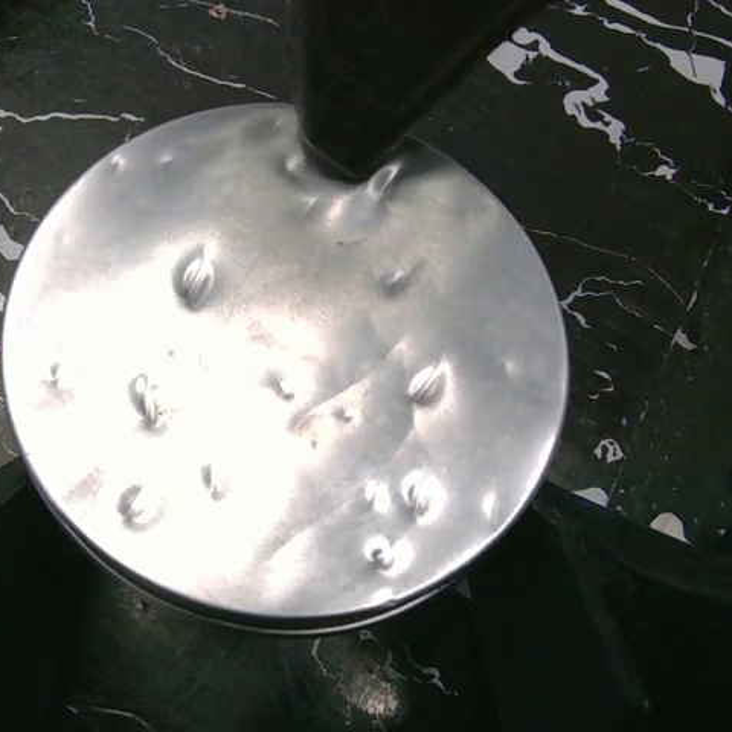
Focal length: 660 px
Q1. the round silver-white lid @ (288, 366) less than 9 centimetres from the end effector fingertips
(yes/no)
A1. Yes.

